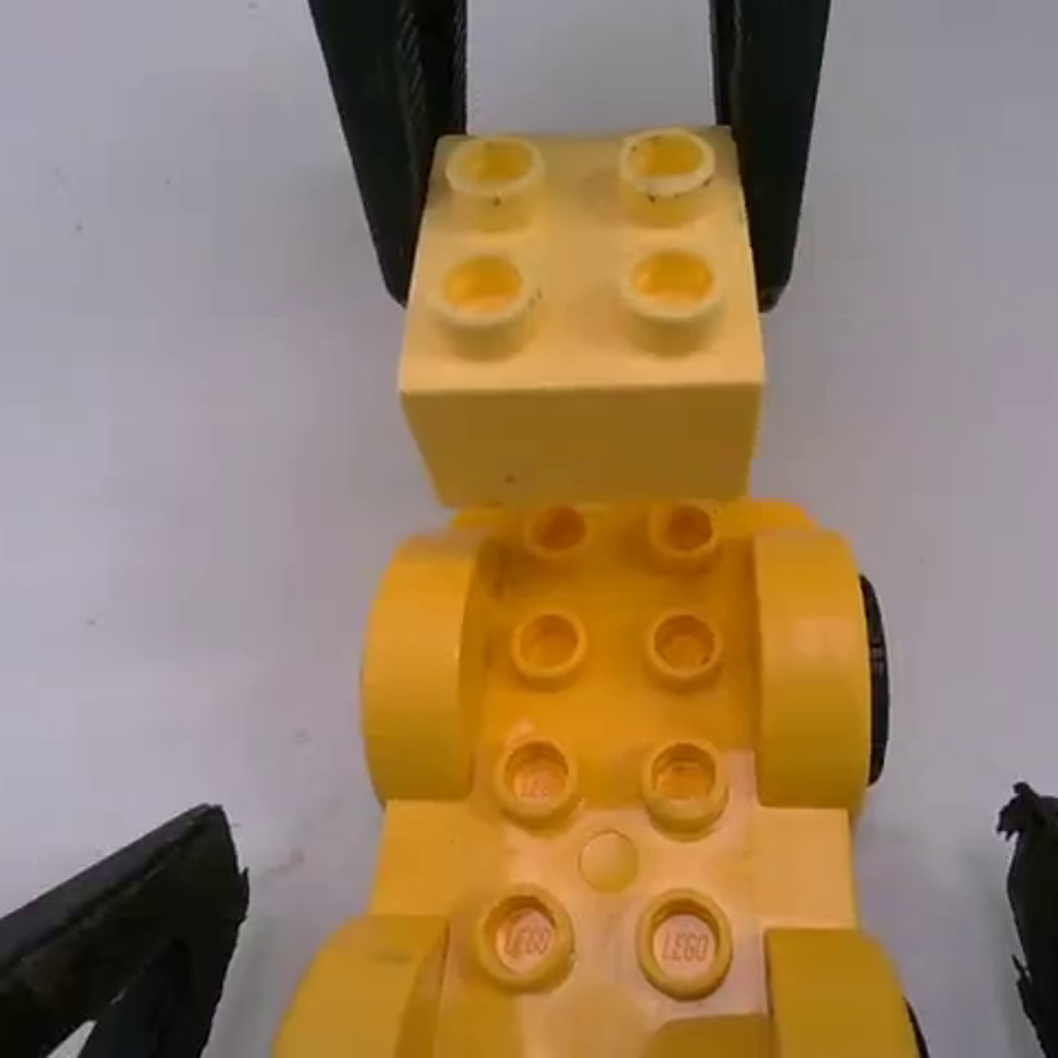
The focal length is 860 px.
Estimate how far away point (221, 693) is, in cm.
13.0
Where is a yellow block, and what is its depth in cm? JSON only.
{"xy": [585, 351], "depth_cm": 7.5}
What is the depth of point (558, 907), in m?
0.087
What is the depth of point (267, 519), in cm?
14.8
